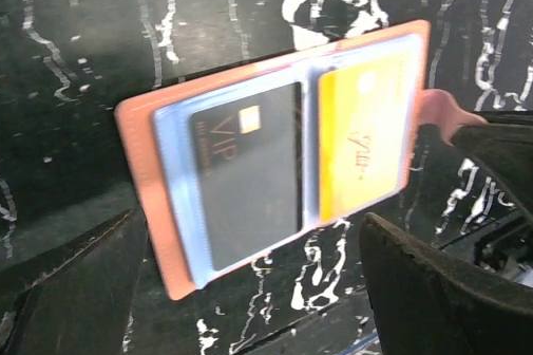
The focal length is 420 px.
**Question:** If you want to line up with the orange-gold credit card near column 366, row 97, is it a left or a right move? Answer in a sentence.
**Answer:** To line up with the orange-gold credit card near column 366, row 97, the gripper must shift right.

**Question:** How much distance separates the camera from the orange-gold credit card near column 366, row 97 (millimeters)? Answer in a sentence.
**Answer:** In camera coordinates, the orange-gold credit card near column 366, row 97 has a depth of 198 mm.

**Question:** How far does the dark card near column 245, row 137 sit to either side of the jaws (millimeters)? Answer in a sentence.
**Answer:** The left-right offset of the dark card near column 245, row 137 with respect to the end effector is 3 mm left.

